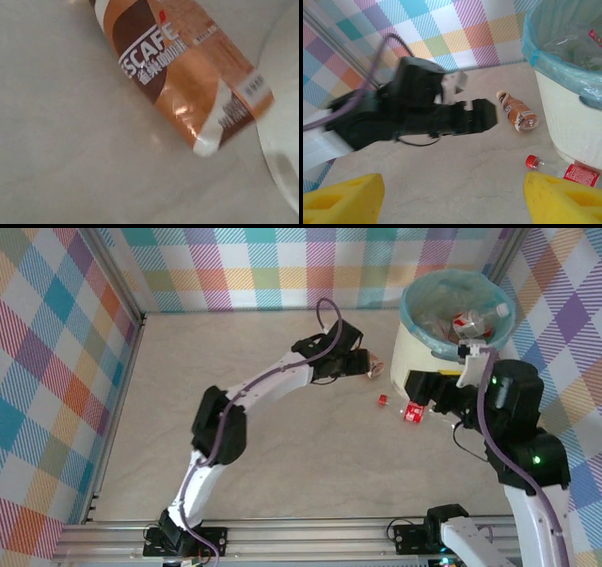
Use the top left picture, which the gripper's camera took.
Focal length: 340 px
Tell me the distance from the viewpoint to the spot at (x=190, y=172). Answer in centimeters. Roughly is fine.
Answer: 23 centimeters.
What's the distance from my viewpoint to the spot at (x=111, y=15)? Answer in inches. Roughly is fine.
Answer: 7 inches.
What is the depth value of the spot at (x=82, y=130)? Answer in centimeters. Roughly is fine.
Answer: 21 centimeters.
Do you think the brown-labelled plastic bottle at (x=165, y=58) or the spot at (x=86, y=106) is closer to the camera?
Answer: The brown-labelled plastic bottle at (x=165, y=58).
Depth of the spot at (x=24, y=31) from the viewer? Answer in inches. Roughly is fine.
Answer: 8 inches.
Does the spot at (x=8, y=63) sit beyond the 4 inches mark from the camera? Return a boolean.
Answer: True
